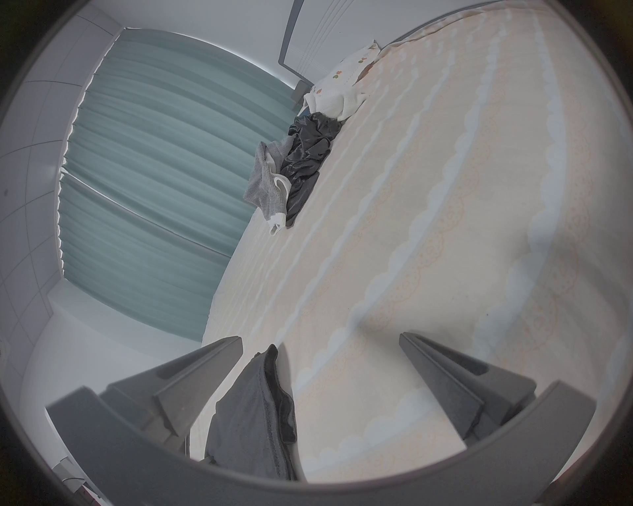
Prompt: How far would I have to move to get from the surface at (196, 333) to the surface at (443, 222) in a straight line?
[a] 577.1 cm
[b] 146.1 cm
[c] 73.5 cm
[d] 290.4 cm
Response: [d]

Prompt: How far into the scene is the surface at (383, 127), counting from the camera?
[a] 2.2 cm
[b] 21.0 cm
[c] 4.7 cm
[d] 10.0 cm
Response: [b]

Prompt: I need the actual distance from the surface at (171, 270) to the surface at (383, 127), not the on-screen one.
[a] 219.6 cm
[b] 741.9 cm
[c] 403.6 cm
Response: [a]

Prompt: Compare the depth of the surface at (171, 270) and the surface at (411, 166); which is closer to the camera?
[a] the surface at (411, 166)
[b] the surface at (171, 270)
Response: [a]

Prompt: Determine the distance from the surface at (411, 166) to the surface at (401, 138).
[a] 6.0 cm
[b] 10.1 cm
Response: [a]

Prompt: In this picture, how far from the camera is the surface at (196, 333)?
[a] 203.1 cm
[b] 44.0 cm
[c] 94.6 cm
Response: [a]

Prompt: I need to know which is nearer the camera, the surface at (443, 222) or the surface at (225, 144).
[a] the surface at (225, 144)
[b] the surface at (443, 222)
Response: [b]

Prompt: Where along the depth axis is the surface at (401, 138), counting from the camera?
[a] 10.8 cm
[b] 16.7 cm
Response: [b]

